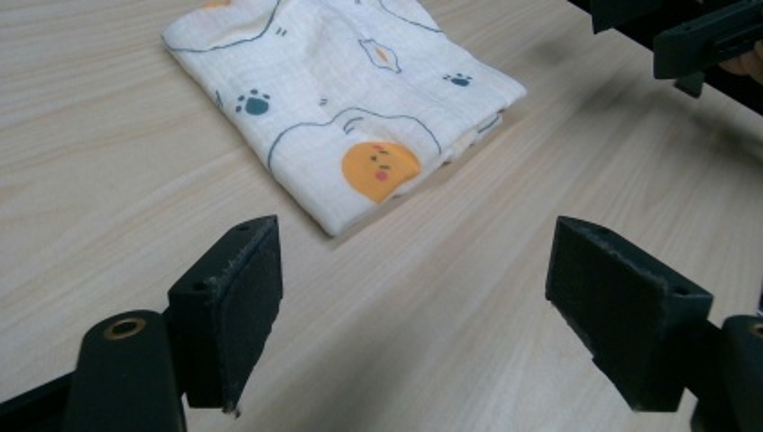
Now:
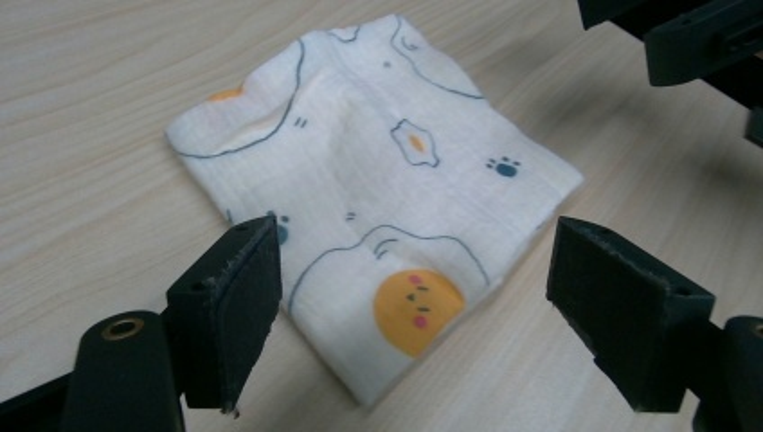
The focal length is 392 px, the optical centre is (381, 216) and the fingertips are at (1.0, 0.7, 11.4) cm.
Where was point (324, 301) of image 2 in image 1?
[299, 155]
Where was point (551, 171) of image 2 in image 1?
[499, 84]
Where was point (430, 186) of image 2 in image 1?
[392, 82]
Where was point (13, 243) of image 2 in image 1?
[25, 107]
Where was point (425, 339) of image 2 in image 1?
[386, 189]
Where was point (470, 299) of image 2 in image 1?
[425, 164]
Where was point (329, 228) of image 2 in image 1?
[305, 108]
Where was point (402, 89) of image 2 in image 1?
[370, 20]
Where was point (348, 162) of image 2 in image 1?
[321, 61]
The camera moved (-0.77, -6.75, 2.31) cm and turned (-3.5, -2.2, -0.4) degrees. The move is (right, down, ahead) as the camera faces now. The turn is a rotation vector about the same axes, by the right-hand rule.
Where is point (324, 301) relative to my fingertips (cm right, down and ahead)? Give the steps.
In image 1: (299, 155)
Lens distortion: small
Corrected for the turn = (299, 155) rotated by (3.5, 2.2, 0.4) degrees = (314, 130)
Disparity in y = 130 - 301 = -171 px
Pixels from centre = 130 - 216 = -86 px
Depth = (focal length * move down - pixels from centre * move ahead) / disparity = (392 * (-6.75) - (-86) * 2.31) / (-171) = (-2646 - (-198.66)) / (-171) = -2447.34 / (-171) = 14.3 cm
Right of the camera = (x - centre x) * depth / focal length = (324 - 381) * 14.3 / 392 = -2.1 cm
Down from the camera = (y - centre y) * depth / focal length = (301 - 216) * 14.3 / 392 = 3.1 cm
Offset = (right, down, depth) - fingertips = (-2.1, 3.1, 14.3) - (1.0, 0.7, 11.4) = (-3.1, 2.4, 2.9) cm
Between the fingers? no
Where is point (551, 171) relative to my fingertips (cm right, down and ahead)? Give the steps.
In image 1: (499, 84)
Lens distortion: small
Corrected for the turn = (499, 84) rotated by (3.5, 2.2, 0.4) degrees = (520, 56)
Disparity in y = 56 - 171 = -115 px
Pixels from centre = 56 - 216 = -160 px
Depth = (focal length * move down - pixels from centre * move ahead) / disparity = (392 * (-6.75) - (-160) * 2.31) / (-115) = (-2646 - (-369.6)) / (-115) = -2276.4 / (-115) = 19.8 cm
Right of the camera = (x - centre x) * depth / focal length = (551 - 381) * 19.8 / 392 = 8.6 cm
Down from the camera = (y - centre y) * depth / focal length = (171 - 216) * 19.8 / 392 = -2.3 cm
Offset = (right, down, depth) - fingertips = (8.6, -2.3, 19.8) - (1.0, 0.7, 11.4) = (7.6, -3.0, 8.4) cm
Between the fingers? no
